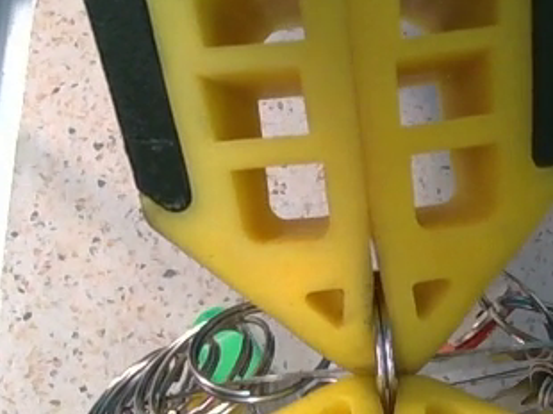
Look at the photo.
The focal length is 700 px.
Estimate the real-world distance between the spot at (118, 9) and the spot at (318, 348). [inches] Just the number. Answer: 1.9
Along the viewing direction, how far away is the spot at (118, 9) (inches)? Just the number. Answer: 2.9
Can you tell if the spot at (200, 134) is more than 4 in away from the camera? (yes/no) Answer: No.
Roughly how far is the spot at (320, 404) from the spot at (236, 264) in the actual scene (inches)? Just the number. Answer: 0.7
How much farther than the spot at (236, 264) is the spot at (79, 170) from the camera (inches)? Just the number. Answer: 8.5
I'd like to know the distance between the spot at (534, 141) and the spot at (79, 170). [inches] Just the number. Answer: 9.8
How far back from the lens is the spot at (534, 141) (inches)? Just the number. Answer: 3.1
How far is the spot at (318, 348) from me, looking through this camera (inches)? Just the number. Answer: 3.6
